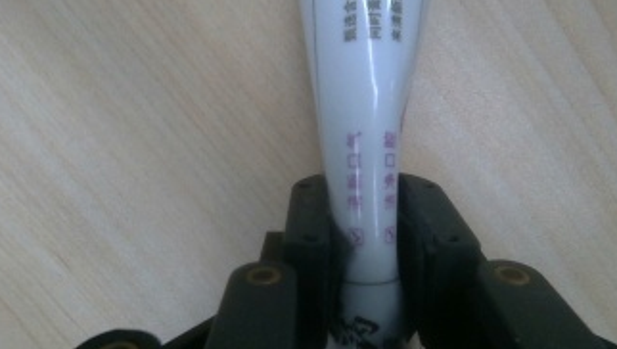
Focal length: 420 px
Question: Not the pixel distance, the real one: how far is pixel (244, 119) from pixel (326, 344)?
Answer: 5.9 cm

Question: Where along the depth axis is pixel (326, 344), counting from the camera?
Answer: 8.6 cm

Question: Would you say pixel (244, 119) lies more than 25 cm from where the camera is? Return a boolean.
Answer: false

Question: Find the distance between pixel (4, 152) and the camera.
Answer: 11.2 cm

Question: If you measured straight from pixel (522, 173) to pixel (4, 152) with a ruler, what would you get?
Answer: 13.8 cm

